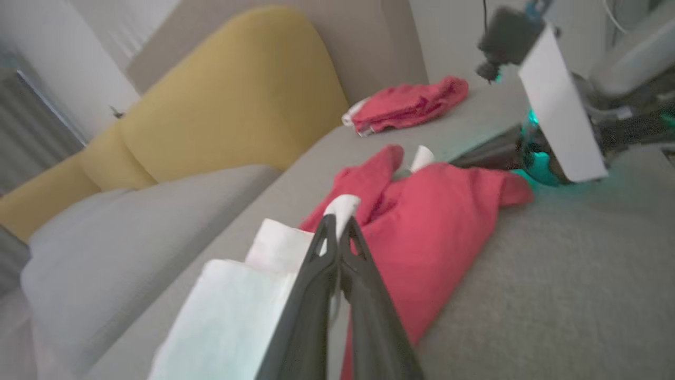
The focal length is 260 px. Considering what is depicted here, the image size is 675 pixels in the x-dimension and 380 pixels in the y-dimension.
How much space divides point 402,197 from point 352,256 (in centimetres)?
13.4

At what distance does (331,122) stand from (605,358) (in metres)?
0.744

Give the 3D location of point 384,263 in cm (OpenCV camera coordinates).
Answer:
(3.1, 4.2, 17.3)

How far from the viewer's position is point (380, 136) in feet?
1.300

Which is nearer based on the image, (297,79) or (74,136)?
(297,79)

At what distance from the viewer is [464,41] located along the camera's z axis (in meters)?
0.822

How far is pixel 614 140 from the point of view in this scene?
14.5 cm

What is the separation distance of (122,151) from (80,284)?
113.7 cm

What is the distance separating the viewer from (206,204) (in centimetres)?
57.7

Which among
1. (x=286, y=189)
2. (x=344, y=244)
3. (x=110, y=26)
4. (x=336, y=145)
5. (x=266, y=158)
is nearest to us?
(x=344, y=244)

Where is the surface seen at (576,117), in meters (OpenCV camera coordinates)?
(0.130, -0.046, 0.135)

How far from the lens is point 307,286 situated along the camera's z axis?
0.232ft

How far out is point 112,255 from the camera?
1.744ft

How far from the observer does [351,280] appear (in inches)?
3.04

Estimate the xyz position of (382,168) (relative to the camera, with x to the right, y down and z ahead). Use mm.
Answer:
(42, -31, 237)

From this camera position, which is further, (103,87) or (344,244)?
(103,87)

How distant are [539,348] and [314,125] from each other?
2.233ft

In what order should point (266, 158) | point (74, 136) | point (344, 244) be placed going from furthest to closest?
point (74, 136)
point (266, 158)
point (344, 244)

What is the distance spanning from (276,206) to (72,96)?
2746 mm

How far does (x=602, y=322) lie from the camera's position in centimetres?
12.1

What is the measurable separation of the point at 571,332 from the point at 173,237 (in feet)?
1.917

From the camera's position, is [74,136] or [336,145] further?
[74,136]

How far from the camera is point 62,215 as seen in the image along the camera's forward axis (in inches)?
66.59
